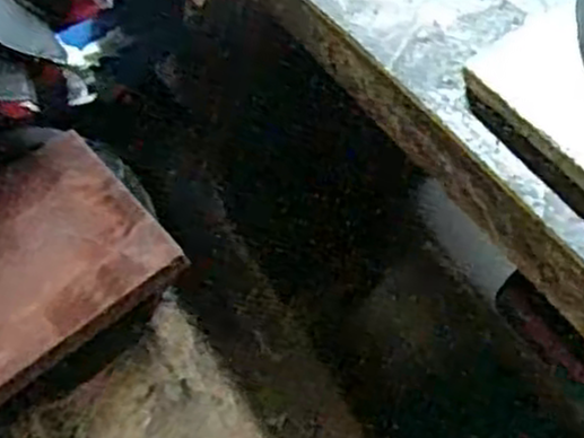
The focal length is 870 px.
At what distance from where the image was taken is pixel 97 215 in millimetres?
770

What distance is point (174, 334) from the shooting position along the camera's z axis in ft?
2.64

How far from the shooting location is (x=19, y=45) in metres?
0.68

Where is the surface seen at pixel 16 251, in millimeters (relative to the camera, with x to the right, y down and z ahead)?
(-210, 25, 781)

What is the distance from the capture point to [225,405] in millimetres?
745

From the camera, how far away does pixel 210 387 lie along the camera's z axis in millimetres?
759

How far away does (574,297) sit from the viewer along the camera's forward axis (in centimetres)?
48.1

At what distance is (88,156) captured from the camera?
81.0 cm

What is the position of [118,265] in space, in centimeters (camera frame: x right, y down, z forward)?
(-12.8, 3.6, 74.4)

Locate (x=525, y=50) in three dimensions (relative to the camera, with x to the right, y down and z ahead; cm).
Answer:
(14.4, -10.6, 52.3)

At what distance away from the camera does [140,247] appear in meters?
0.75

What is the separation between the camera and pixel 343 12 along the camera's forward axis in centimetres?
58.4
